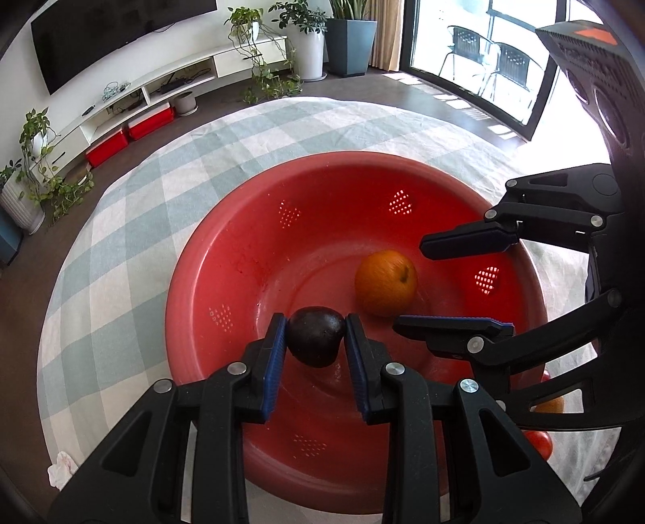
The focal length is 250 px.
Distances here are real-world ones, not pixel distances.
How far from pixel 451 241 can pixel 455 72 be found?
2579mm

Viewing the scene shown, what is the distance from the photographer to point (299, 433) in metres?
0.094

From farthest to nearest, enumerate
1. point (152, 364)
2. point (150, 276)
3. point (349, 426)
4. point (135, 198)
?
point (135, 198)
point (150, 276)
point (152, 364)
point (349, 426)

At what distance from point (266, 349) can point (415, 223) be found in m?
0.131

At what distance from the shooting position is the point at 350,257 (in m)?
0.174

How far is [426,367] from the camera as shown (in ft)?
0.421

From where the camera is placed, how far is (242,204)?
13.8 cm

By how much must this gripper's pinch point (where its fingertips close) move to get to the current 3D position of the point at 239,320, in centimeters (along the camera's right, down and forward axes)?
(-4.3, 0.1, 0.3)

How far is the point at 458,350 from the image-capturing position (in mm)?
85

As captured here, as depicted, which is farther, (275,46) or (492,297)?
(275,46)

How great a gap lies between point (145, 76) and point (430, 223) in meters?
2.015

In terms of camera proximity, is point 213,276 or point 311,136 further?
point 311,136

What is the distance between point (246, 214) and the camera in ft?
0.464

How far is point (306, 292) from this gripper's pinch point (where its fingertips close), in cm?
3.4

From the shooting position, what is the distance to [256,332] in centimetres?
14.3

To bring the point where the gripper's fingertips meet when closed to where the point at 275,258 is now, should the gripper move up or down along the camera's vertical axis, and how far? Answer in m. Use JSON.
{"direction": "up", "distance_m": 0.034}

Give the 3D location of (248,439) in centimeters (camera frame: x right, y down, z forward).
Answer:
(-2.5, 6.7, 7.2)

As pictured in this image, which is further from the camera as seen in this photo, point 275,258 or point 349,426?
point 275,258

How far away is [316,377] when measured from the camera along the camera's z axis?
0.428 ft

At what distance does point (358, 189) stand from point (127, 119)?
1.817 m

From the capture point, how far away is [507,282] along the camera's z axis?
11.1 cm

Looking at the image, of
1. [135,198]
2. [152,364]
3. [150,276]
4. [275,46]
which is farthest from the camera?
[275,46]

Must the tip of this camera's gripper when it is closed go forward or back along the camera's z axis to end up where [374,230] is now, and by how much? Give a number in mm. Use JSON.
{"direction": "forward", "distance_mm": 46}

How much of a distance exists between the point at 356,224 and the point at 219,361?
0.417 feet

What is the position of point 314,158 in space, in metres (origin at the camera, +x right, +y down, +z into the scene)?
(0.000, -0.066, 0.156)

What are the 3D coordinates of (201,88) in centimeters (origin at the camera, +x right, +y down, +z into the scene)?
(-90.0, -134.6, 148.0)

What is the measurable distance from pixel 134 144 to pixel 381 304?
1941 mm
